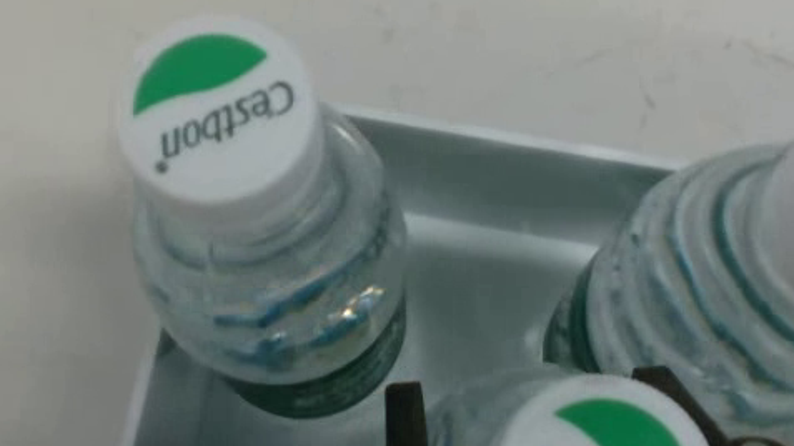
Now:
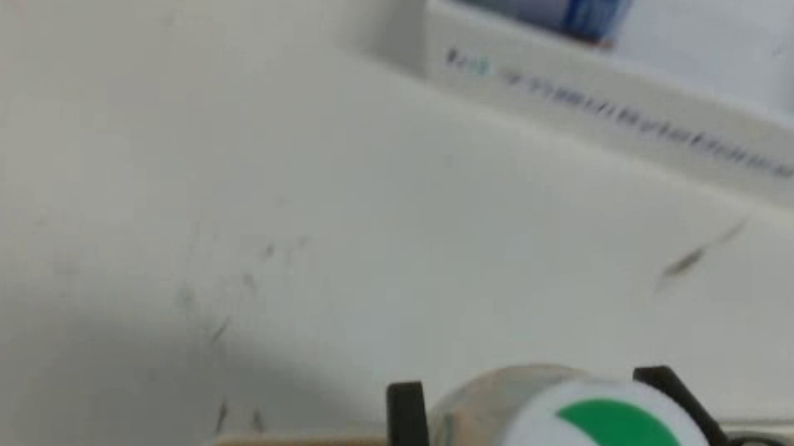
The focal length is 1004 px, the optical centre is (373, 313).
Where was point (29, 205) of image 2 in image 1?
out of view
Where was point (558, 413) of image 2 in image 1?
moved
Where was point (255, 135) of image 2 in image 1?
out of view
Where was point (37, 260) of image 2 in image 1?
out of view
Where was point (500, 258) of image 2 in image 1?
out of view
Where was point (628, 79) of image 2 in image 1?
out of view
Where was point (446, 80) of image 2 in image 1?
out of view
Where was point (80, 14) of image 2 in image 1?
out of view
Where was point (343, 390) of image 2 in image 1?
out of view
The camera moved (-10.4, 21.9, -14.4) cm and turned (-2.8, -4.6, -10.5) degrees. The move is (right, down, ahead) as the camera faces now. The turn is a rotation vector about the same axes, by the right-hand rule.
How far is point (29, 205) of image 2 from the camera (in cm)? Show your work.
Match in image 1: out of view, so can't triangulate
Depth: about 47.0 cm
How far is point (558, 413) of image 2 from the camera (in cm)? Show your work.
Match in image 1: it moved, so can't triangulate
Depth: about 15.5 cm
